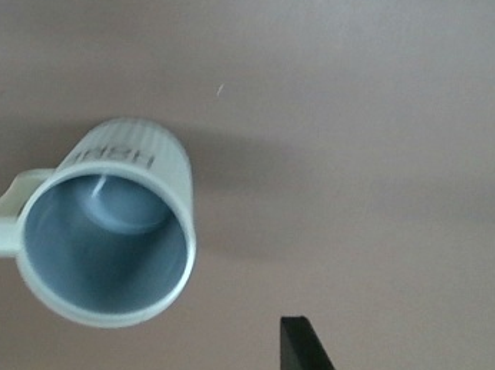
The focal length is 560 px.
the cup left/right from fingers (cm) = 3 to the left
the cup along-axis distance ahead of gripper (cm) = 17
